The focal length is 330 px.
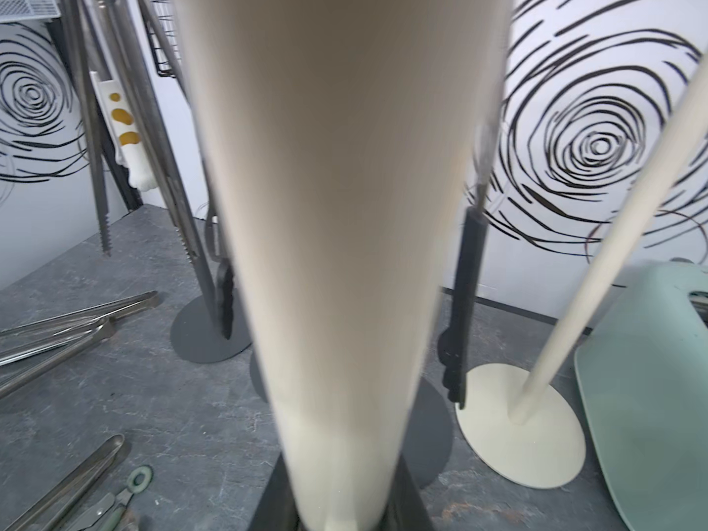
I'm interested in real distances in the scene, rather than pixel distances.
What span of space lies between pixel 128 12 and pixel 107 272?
48.3 centimetres

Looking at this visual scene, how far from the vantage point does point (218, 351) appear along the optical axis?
46.3 centimetres

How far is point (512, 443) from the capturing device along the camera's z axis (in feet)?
1.258

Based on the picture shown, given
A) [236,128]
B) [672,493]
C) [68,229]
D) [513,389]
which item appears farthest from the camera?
[68,229]

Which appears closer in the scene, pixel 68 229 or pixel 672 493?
pixel 672 493

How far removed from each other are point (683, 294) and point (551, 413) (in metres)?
0.180

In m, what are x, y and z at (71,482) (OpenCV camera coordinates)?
(-0.298, 0.213, 0.335)

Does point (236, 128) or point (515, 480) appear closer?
point (236, 128)

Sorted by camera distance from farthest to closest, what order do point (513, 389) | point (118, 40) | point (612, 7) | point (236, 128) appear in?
point (513, 389) → point (612, 7) → point (118, 40) → point (236, 128)

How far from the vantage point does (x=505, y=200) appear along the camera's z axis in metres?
0.490

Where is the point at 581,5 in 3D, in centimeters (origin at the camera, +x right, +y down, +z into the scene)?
(23.3, -25.0, 35.1)

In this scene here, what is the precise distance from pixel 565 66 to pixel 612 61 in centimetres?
4.3

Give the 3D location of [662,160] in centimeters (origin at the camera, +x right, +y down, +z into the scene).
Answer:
(18.9, -6.0, 21.3)

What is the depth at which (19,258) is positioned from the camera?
61.4 centimetres

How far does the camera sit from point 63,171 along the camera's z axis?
0.654 metres

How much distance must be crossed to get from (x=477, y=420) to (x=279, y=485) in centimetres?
38.9

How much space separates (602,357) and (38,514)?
617 millimetres

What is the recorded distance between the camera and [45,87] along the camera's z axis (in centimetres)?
59.7

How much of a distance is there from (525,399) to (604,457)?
0.083 m

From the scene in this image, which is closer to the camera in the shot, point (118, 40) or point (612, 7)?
point (118, 40)

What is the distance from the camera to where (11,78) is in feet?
1.803

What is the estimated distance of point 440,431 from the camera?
39.2 cm

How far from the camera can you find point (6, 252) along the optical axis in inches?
23.40
